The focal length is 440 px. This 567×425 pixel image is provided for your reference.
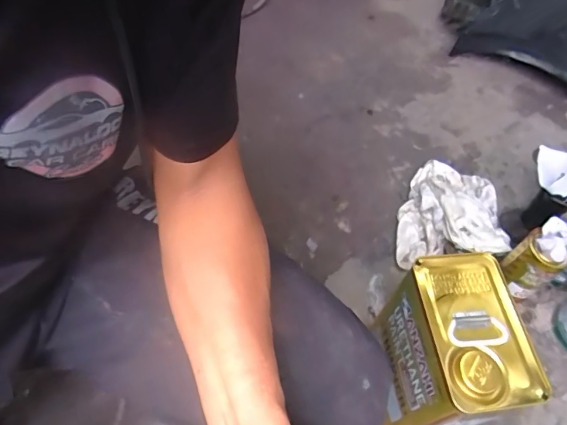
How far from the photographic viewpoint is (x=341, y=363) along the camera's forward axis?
15.25 inches

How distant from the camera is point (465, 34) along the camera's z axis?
3.935 feet

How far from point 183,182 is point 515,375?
0.375 metres

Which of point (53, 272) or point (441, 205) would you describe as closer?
point (53, 272)

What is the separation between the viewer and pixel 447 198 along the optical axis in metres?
0.781

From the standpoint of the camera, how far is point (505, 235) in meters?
0.775

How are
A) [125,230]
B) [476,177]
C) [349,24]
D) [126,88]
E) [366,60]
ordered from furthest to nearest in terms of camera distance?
[349,24] > [366,60] > [476,177] > [125,230] > [126,88]

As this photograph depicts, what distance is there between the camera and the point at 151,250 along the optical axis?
424 mm

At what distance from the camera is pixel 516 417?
64.1 centimetres

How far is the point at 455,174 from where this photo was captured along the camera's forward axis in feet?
2.843

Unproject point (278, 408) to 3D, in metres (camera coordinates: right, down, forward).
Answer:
(-0.003, 0.143, 0.319)

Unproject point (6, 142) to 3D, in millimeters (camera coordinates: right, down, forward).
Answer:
(-149, -38, 239)

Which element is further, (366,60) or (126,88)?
(366,60)

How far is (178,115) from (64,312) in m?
0.227

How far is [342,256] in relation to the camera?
2.537 feet

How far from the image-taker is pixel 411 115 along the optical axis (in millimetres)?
1010

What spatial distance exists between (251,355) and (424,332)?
22.3 centimetres

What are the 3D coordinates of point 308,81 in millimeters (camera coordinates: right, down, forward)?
(62, -325, 1082)

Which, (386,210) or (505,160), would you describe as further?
(505,160)

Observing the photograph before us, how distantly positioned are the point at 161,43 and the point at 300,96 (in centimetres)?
80.3

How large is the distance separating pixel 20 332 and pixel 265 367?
227mm

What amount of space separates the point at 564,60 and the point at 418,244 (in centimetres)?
62.8

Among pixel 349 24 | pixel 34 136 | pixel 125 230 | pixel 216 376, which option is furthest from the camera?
pixel 349 24
